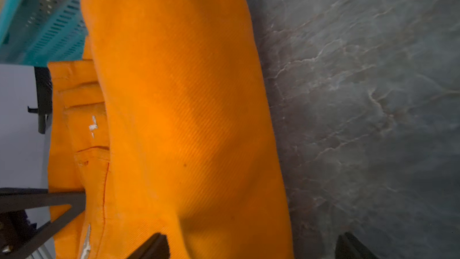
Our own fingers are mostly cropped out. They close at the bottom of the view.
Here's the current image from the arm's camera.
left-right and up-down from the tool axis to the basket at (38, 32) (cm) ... 20.2 left / 8.9 up
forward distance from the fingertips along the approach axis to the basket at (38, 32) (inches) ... 5.6
